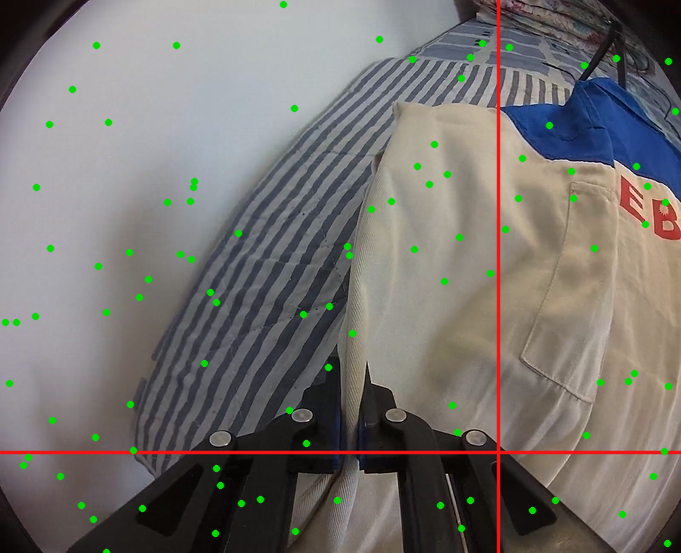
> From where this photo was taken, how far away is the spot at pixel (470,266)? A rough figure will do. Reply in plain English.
The camera is 152mm from the spot at pixel (470,266).
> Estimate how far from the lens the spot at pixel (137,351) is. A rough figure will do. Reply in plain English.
Its depth is about 246mm.
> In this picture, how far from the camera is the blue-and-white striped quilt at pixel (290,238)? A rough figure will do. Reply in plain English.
The depth is 228mm.
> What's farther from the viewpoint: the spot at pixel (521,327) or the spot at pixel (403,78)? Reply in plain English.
Farther: the spot at pixel (403,78)
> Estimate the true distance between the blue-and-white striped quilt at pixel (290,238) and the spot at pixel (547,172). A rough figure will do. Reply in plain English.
Approximately 244mm.
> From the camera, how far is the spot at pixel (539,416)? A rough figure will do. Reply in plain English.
112mm.
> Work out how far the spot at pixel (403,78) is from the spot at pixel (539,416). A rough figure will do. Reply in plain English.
Roughly 435mm.
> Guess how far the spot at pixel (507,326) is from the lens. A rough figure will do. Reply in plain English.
135mm, roughly.
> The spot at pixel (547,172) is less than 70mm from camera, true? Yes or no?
No.
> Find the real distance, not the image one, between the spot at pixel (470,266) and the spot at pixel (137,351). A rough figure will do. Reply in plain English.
About 356mm, straight-line.
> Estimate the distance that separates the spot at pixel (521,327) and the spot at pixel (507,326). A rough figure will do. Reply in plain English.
I get 10mm.
